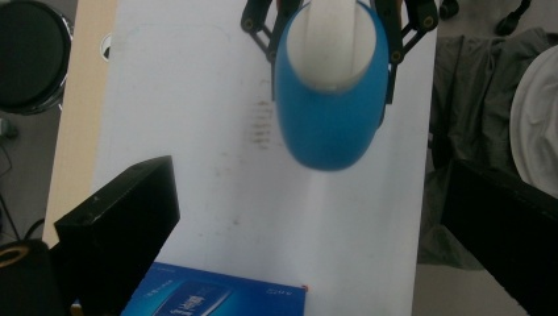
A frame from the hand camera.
1. How much distance lies between the spot at pixel x=528, y=208 and the spot at pixel x=142, y=253, point to point, in cm? Reply in plain English.
The 3D distance between the spot at pixel x=528, y=208 and the spot at pixel x=142, y=253 comes to 9.6 centimetres.
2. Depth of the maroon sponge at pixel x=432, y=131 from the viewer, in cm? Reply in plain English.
I can't see the maroon sponge here.
3. Can the camera see the box right now? Return a boolean.
true
